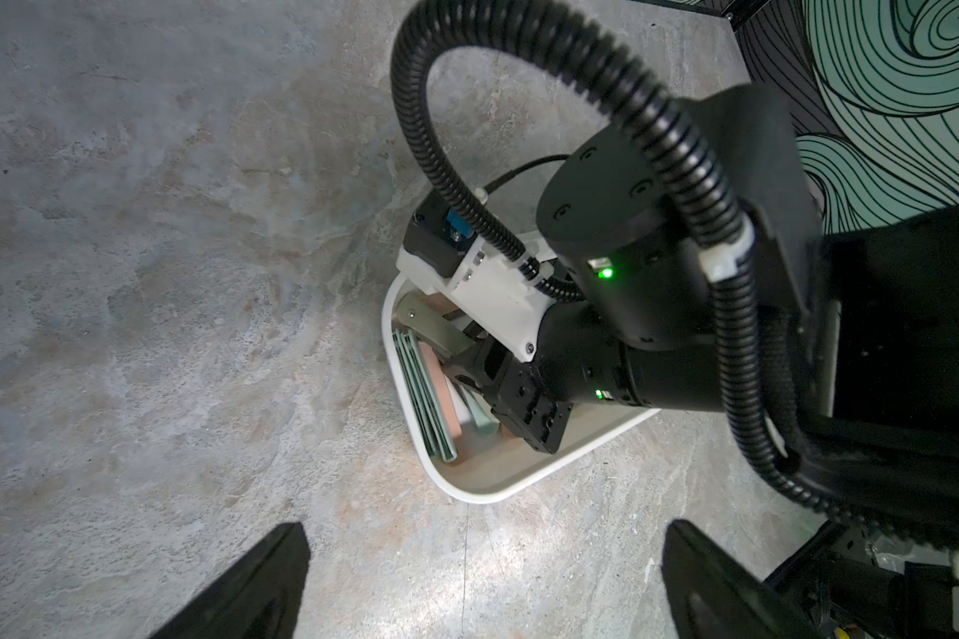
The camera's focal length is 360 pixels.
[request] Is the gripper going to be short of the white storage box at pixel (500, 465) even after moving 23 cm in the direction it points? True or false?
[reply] false
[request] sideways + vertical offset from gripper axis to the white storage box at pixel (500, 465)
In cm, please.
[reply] right by 1.5 cm, down by 12.4 cm
